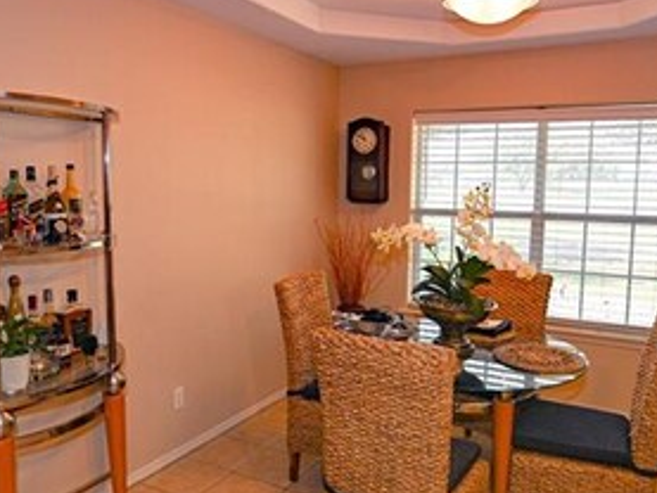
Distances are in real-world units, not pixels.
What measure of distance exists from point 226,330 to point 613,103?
272cm

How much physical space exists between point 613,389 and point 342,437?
261 cm

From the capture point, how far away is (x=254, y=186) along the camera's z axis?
3764 mm

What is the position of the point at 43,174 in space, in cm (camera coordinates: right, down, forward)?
(-117, -29, 243)

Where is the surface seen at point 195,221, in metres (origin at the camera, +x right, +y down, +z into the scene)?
(-0.73, -0.13, 3.27)

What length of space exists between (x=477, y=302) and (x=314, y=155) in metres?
2.07

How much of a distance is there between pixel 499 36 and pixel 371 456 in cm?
275

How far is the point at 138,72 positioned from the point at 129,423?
5.56 feet

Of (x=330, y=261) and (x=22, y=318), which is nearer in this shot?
(x=22, y=318)

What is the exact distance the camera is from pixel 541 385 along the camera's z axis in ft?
7.62

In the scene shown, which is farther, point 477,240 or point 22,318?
point 477,240

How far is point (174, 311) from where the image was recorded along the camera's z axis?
124 inches

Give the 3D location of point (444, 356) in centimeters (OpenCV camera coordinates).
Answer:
(34, 32, 177)

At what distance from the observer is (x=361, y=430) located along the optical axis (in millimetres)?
1937

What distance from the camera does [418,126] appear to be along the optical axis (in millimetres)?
4406

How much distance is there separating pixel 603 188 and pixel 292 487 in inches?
104

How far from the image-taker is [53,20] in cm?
244

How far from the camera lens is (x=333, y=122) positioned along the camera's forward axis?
459cm

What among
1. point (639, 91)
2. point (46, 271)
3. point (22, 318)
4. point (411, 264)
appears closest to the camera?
point (22, 318)

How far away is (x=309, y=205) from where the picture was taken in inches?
173

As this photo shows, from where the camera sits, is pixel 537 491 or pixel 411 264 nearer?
pixel 537 491

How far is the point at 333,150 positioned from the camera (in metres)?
4.61

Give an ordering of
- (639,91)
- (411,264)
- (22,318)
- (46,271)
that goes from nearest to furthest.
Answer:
1. (22,318)
2. (46,271)
3. (639,91)
4. (411,264)
